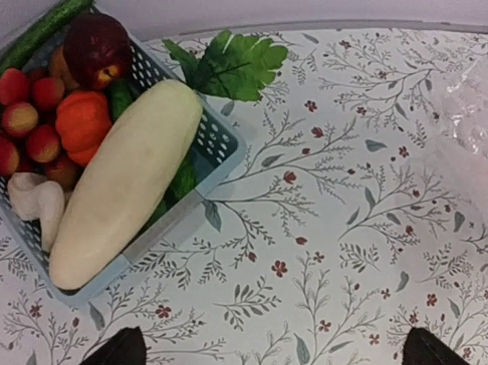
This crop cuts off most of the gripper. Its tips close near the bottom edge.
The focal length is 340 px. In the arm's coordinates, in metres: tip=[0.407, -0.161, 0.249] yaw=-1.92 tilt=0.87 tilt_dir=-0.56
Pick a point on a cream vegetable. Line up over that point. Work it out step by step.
Cream vegetable: pixel (120, 188)
Going straight down, the gripper lands at: (215, 324)
Error right in the image ≈ -0.082 m
Error up in the image ≈ 0.096 m
Image right, in the arm's axes = (cos(yaw), sin(yaw)) = (cos(-1.92), sin(-1.92)) = (-0.342, -0.940)
Image up, in the arm's axes = (-sin(yaw), cos(yaw)) = (0.940, -0.342)
Move = error right × image right + error up × image up = -0.082 × (-0.342, -0.940) + 0.096 × (0.940, -0.342) = (0.118, 0.044) m
Goal = tip + move = (0.407, -0.161) + (0.118, 0.044) = (0.525, -0.117) m
Length of the move = √(0.118² + 0.044²) = 0.126 m
Lined up already (within 0.02 m)? 0.126 ≥ 0.02, so no
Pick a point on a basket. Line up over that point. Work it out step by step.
Basket: pixel (217, 150)
Going straight down, the gripper lands at: (215, 324)
Error right in the image ≈ -0.008 m
Error up in the image ≈ 0.167 m
Image right, in the arm's axes = (cos(yaw), sin(yaw)) = (cos(-1.92), sin(-1.92)) = (-0.342, -0.940)
Image up, in the arm's axes = (-sin(yaw), cos(yaw)) = (0.940, -0.342)
Move = error right × image right + error up × image up = -0.008 × (-0.342, -0.940) + 0.167 × (0.940, -0.342) = (0.160, -0.050) m
Goal = tip + move = (0.407, -0.161) + (0.160, -0.050) = (0.567, -0.211) m
Length of the move = √(0.160² + (-0.050)²) = 0.168 m
Lined up already (within 0.02 m)? 0.168 ≥ 0.02, so no
